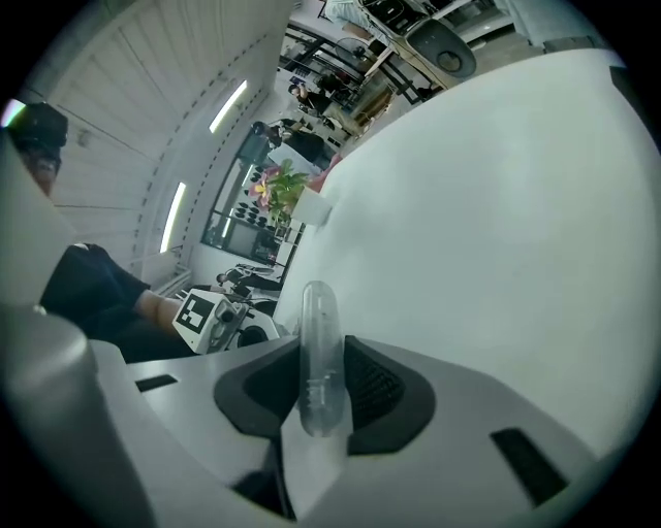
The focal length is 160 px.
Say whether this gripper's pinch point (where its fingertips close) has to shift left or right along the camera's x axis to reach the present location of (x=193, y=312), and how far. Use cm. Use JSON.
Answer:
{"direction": "left", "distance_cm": 20.4}

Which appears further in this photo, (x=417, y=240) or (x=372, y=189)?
(x=372, y=189)

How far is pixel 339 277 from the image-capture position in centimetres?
20.0

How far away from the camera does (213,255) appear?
3765mm

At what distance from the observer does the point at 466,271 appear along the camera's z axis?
7.4cm

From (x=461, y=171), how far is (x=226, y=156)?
503.1 cm

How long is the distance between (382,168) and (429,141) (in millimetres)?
74

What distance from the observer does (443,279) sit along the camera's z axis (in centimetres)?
8.5

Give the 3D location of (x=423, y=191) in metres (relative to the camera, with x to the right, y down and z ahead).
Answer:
(0.082, -0.063, 0.119)

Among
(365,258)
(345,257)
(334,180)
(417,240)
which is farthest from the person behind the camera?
(334,180)

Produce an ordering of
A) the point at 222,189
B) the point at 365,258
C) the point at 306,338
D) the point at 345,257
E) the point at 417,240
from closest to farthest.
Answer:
the point at 306,338 → the point at 417,240 → the point at 365,258 → the point at 345,257 → the point at 222,189

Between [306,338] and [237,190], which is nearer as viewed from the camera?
[306,338]

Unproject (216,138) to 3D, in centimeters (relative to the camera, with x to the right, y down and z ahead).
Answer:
(-262.2, -284.3, 251.9)

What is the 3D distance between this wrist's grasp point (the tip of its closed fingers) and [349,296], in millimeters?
69

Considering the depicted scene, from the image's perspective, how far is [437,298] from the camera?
0.085m

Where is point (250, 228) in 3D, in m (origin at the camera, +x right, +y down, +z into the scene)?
(-2.286, -0.969, 4.102)

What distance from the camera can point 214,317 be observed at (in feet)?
0.619

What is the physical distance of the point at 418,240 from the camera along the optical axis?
0.366 ft

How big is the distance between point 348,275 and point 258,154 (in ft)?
16.596

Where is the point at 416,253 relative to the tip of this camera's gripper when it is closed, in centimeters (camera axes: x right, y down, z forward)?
(7.3, -6.0, 0.4)

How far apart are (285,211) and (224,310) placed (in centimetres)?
20.0

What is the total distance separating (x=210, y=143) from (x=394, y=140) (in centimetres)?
429.6

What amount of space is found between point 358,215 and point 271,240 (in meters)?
4.596

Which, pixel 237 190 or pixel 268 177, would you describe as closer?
pixel 268 177

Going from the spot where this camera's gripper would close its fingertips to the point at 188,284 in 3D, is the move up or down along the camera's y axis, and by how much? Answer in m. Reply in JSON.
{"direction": "down", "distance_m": 0.576}

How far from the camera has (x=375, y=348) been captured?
84mm

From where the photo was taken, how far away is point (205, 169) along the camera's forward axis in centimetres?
278.3
